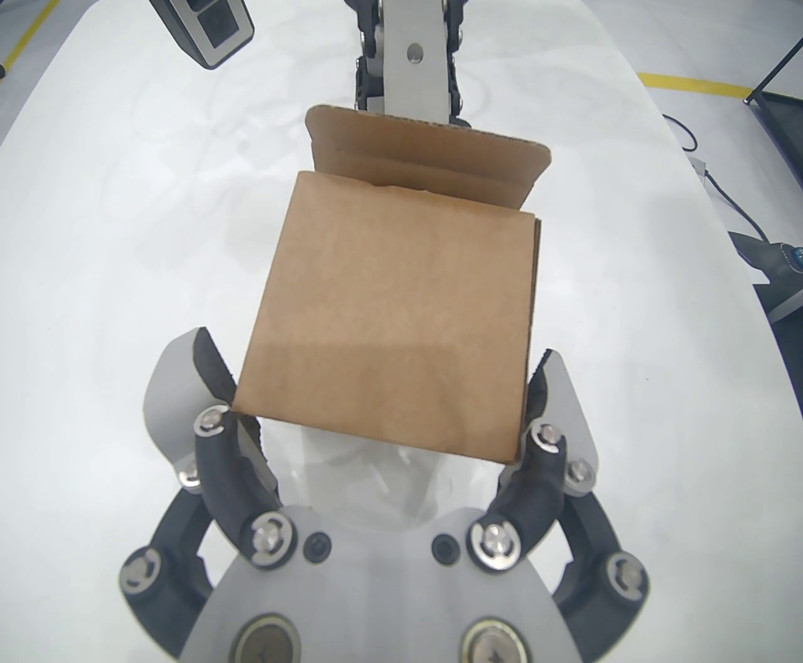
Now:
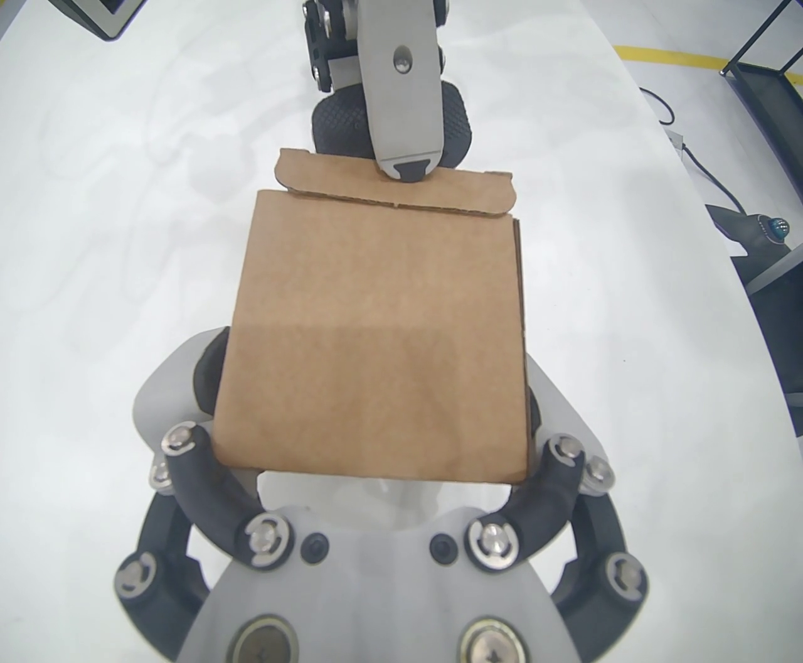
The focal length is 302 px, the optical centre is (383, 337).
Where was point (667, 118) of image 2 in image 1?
[690, 145]
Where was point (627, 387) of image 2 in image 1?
[646, 403]
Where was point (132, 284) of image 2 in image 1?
[178, 280]
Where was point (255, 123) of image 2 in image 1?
[298, 139]
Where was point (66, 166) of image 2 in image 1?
[120, 168]
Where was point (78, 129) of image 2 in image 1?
[132, 134]
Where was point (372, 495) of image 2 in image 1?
[394, 492]
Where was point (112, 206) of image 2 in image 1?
[163, 208]
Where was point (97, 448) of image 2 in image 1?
[136, 431]
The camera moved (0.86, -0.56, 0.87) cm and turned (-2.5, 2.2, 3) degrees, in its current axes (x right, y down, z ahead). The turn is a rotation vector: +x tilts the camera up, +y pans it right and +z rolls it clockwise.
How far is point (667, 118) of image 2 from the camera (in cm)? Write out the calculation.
Same point in image 1: (690, 145)
Lens distortion: too large to triangulate
Estimated depth ≈ 105.5 cm
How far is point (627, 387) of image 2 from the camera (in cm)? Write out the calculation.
Same point in image 1: (646, 403)
Lens distortion: too large to triangulate
Estimated depth ≈ 16.6 cm
